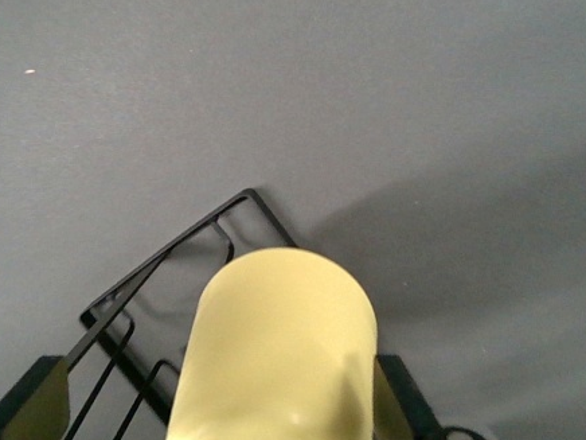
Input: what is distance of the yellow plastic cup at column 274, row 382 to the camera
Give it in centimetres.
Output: about 14.0 cm
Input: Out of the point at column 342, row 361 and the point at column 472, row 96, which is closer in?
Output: the point at column 342, row 361
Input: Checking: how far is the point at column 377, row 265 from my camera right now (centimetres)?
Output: about 27.6 cm
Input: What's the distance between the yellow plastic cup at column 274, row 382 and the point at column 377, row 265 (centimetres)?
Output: about 14.6 cm
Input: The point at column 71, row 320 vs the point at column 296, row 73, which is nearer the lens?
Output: the point at column 296, row 73
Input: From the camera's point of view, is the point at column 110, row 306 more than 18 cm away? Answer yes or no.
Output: yes
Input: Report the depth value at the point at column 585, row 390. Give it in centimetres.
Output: about 28.8 cm
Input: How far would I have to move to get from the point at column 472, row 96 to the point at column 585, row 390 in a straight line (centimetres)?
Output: about 16.5 cm
